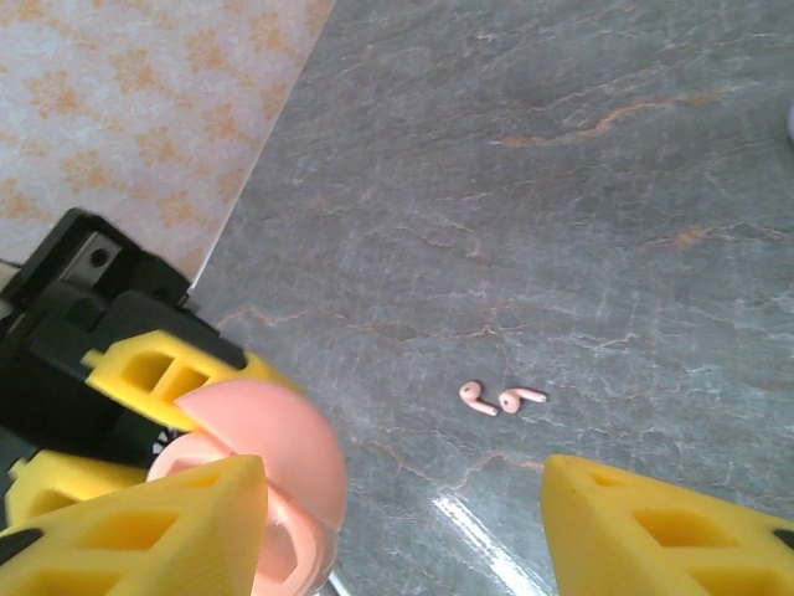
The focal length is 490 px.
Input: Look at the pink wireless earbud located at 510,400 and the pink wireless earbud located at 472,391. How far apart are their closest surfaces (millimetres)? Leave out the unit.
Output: 9
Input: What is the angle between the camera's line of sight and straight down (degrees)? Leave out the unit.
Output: 42
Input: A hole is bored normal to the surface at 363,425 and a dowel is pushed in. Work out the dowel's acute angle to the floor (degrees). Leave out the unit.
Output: 90
